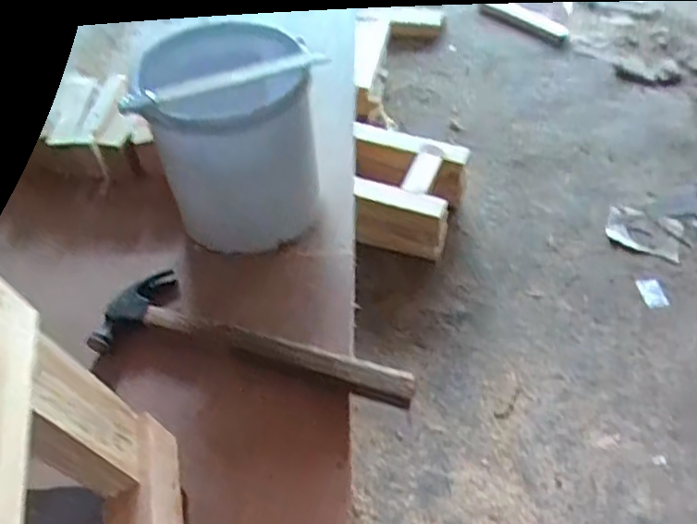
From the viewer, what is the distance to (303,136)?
688 millimetres

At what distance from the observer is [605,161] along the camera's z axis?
1.931 meters

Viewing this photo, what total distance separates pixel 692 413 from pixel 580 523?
0.381 metres

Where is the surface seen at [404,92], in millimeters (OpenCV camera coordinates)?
(191, -576, 2155)

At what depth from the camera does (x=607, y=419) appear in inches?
53.39

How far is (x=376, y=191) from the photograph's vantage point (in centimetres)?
153.1

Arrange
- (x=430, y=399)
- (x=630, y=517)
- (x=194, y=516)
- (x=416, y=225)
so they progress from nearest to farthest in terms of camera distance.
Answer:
(x=194, y=516), (x=630, y=517), (x=430, y=399), (x=416, y=225)

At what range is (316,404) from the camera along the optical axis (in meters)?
0.588

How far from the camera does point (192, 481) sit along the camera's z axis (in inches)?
22.06

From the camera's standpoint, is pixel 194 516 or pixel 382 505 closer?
pixel 194 516

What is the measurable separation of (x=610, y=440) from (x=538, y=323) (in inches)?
12.81

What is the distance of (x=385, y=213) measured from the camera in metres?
1.599

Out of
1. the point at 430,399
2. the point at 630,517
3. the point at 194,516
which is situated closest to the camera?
the point at 194,516

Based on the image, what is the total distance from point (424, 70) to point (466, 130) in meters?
0.334

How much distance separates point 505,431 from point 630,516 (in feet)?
0.944

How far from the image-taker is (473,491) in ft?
4.185

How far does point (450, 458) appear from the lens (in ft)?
4.356

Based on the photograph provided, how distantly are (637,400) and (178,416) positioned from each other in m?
1.134

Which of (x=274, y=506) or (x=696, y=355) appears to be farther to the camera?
(x=696, y=355)

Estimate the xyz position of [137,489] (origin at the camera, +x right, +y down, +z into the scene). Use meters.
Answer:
(-0.154, 0.166, 0.462)

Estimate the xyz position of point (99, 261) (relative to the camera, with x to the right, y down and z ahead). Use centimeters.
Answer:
(-28.1, -0.1, 71.8)

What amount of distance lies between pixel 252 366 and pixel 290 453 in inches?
3.60

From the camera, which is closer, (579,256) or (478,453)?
(478,453)
